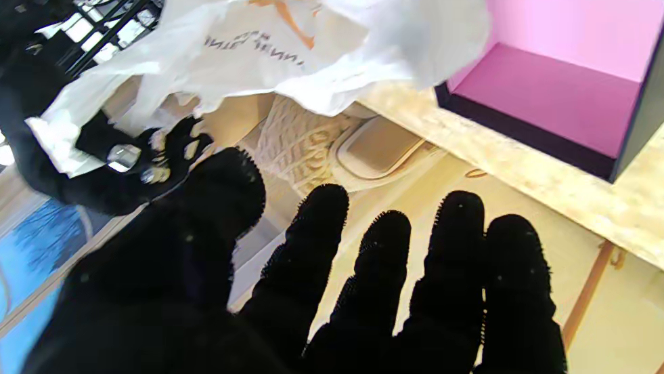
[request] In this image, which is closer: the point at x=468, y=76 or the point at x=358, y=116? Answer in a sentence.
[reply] The point at x=468, y=76 is nearer the lens.
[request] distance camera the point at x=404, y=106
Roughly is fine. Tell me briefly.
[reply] Close to 53 centimetres.
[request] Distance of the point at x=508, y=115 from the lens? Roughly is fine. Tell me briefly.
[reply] Around 27 centimetres.
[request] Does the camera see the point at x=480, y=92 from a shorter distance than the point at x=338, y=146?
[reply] Yes
